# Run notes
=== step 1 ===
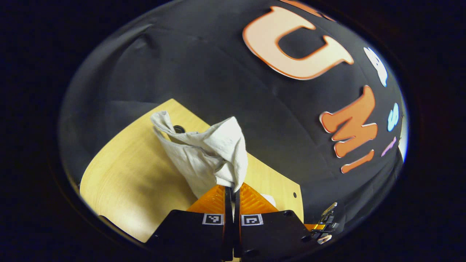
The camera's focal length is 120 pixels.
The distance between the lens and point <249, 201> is 88 mm.
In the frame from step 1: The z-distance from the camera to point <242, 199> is 94 mm.
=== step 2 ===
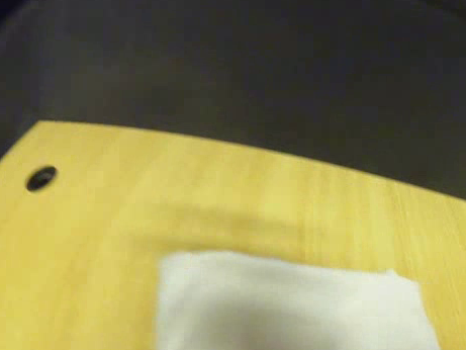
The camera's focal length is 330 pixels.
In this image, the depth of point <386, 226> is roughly 367 mm.
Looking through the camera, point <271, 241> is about 345 mm away.
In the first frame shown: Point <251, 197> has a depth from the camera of 94 mm.
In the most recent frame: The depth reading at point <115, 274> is 310 mm.
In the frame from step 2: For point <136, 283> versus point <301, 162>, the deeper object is point <301, 162>.
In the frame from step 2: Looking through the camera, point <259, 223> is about 364 mm away.
